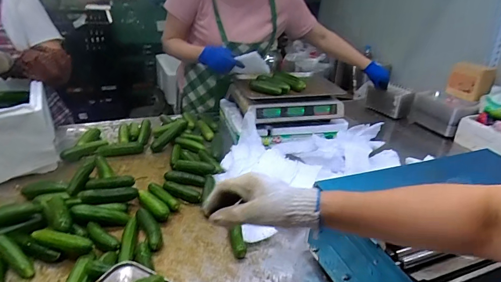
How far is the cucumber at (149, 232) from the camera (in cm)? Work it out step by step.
Opposite edges: (139, 207), (160, 249)
True span ~ 10.0 cm
Span in the image = sqrt((160 - 139)**2 + (249 - 207)**2) = 47 px
Focal length ~ 330 px
Distance = focal length * true span / span in the image = 330 * 10.0 / 47 = 70.2 cm
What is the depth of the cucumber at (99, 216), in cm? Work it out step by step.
Opposite edges: (70, 211), (129, 219)
True span ~ 13.1 cm
Span in the image = sqrt((129 - 70)**2 + (219 - 211)**2) = 60 px
Distance = focal length * true span / span in the image = 330 * 13.1 / 60 = 72.0 cm
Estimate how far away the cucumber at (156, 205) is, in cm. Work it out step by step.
Opposite edges: (138, 190), (168, 218)
True span ~ 9.6 cm
Span in the image = sqrt((168 - 138)**2 + (218 - 190)**2) = 41 px
Distance = focal length * true span / span in the image = 330 * 9.6 / 41 = 77.3 cm
